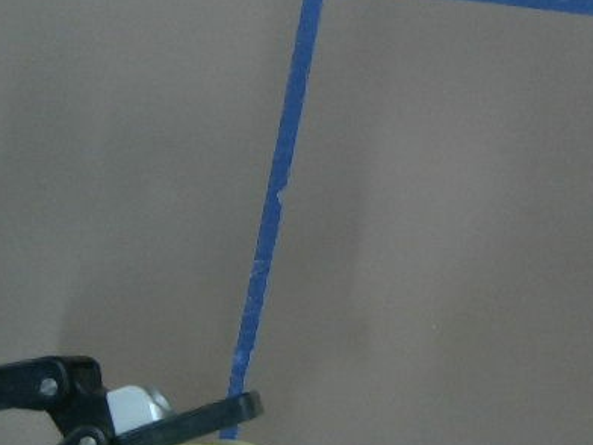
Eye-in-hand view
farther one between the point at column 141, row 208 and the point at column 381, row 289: The point at column 141, row 208
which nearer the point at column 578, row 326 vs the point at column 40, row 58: The point at column 578, row 326
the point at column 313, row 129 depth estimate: 32.2 centimeters
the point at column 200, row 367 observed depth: 35.7 centimeters
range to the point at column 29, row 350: 40.7 centimeters
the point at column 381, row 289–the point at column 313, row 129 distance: 8.0 centimeters
